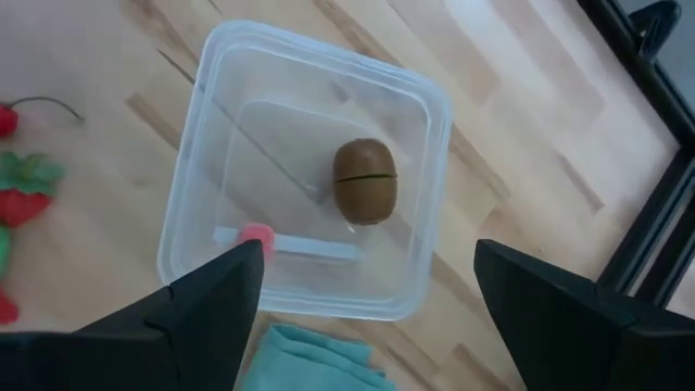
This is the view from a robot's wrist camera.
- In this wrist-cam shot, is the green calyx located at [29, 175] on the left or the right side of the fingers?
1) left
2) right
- 1
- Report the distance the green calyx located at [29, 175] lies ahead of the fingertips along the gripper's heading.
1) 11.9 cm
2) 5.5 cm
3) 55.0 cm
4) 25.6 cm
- 1
